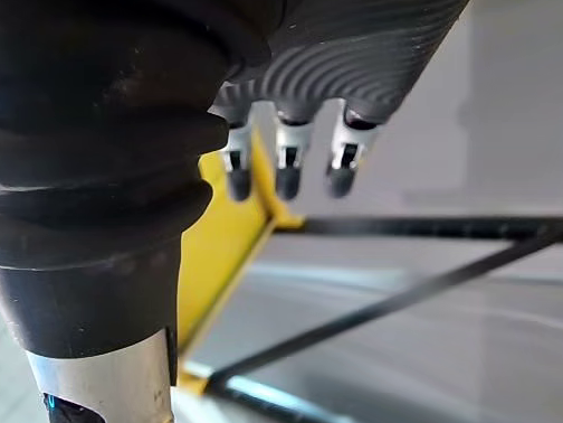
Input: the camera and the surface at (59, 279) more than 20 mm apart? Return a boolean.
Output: true
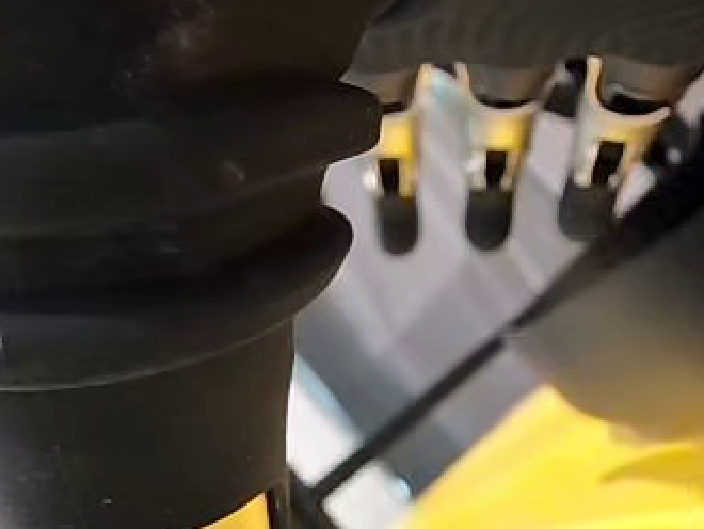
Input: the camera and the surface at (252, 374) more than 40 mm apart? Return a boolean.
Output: true
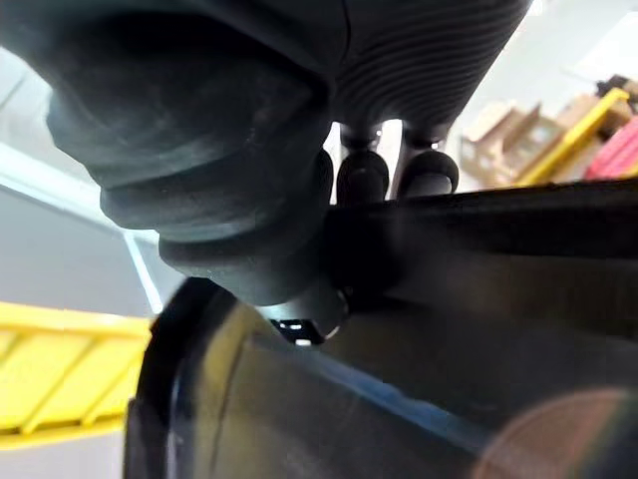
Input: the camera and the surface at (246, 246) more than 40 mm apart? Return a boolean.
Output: true
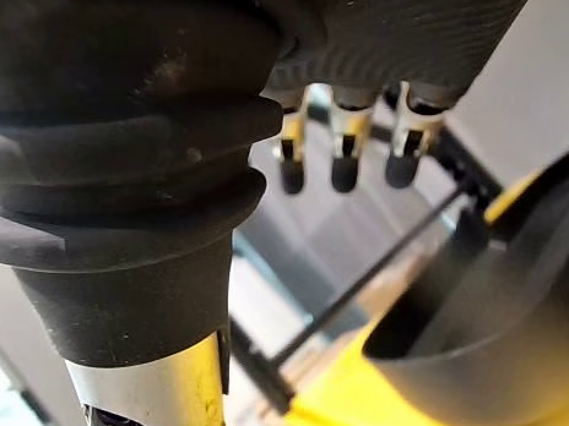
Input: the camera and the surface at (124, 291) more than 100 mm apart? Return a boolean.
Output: false
